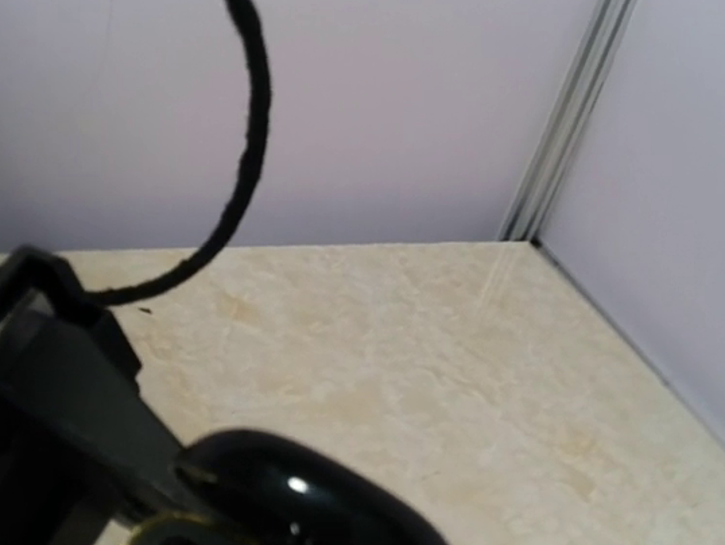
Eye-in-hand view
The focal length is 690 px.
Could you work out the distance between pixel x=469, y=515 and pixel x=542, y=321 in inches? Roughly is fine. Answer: 11 in
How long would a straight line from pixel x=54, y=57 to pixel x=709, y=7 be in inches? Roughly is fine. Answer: 25 in
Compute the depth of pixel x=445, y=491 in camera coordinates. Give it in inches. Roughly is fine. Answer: 19 in
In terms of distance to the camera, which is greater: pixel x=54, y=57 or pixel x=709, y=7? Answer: Pixel x=709, y=7
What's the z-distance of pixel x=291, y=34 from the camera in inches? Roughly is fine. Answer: 24 in
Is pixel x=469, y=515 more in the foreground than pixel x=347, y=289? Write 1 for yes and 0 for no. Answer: 1
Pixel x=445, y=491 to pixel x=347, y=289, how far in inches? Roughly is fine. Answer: 9 in
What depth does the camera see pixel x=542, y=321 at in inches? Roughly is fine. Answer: 28 in
